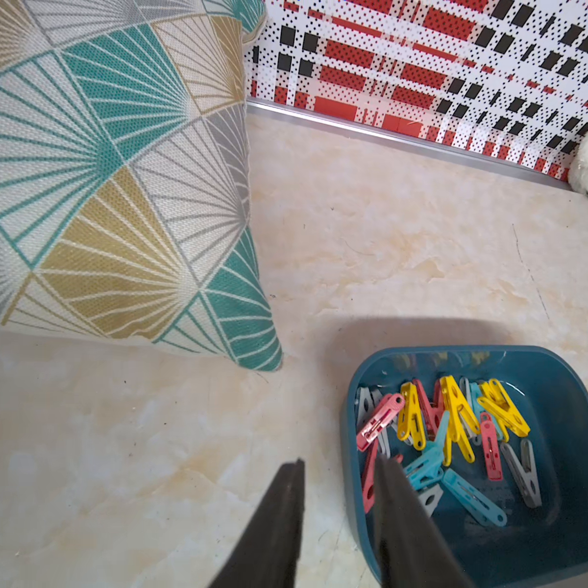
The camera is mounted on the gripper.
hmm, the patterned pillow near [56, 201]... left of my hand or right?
Left

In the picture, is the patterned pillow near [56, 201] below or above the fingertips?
Above

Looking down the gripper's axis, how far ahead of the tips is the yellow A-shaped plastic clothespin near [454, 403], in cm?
17.5 centimeters

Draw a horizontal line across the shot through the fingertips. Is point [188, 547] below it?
Yes

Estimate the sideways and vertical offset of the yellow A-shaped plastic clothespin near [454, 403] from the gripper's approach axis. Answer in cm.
Right: 11.3 centimeters; down: 14.6 centimeters

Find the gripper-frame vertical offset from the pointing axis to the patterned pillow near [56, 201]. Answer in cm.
Up: 5.0 centimeters

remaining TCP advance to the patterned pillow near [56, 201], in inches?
4.3 inches

